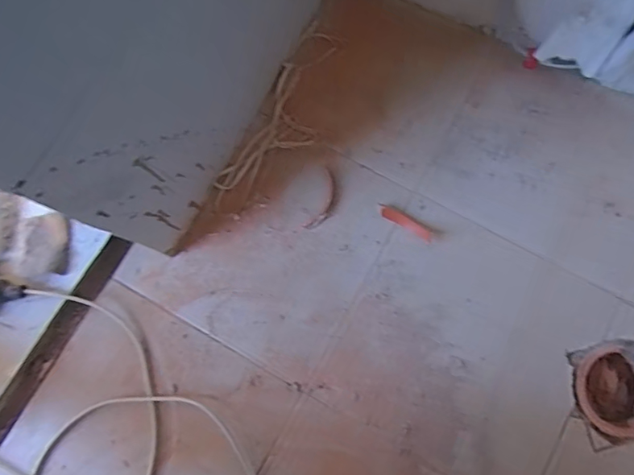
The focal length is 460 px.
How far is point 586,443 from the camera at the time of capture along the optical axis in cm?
54.0

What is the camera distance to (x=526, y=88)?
0.64 m

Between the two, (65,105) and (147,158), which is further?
(147,158)

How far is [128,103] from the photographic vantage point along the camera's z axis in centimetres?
42.7

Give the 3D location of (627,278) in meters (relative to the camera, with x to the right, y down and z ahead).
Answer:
(0.410, 0.054, 0.575)

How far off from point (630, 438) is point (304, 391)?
0.41m

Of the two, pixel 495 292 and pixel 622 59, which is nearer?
pixel 622 59

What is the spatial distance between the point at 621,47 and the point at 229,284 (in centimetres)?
54.6

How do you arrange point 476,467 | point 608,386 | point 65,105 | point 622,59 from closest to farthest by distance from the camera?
point 65,105, point 622,59, point 476,467, point 608,386

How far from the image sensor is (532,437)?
1.791ft

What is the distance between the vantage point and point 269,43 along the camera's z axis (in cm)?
63.3

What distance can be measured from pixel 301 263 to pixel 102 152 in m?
0.28

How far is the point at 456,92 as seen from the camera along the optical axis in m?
0.65

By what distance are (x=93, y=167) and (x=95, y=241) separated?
0.24 meters

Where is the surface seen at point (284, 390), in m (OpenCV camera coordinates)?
(-0.040, 0.196, 0.586)

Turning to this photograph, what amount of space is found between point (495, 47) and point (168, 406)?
2.196ft

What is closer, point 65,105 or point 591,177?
point 65,105

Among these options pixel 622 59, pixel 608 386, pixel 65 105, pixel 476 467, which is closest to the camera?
pixel 65 105

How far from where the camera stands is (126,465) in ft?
1.94

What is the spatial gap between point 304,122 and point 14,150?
1.321 ft

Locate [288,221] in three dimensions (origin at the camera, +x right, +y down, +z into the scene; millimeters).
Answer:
(-38, -22, 631)

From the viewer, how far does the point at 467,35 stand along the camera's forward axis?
0.66 meters

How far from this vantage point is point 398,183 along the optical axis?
2.052 ft
